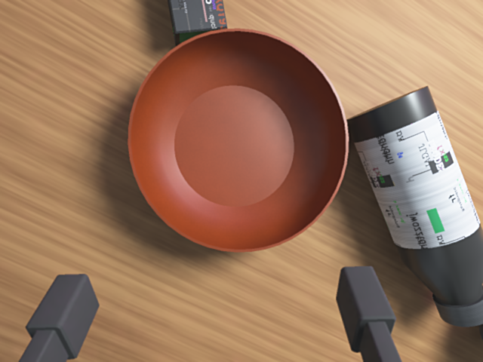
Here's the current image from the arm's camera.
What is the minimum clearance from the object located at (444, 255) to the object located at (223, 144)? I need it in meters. 0.008
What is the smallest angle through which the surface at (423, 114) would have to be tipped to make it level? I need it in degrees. 5
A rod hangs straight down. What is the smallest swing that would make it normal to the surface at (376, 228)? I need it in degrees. 0
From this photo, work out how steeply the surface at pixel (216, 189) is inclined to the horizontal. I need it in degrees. 0
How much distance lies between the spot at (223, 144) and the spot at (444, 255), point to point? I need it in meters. 0.141
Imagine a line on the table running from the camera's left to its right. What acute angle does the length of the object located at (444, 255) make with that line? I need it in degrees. 66
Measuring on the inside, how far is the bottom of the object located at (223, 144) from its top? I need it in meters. 0.030
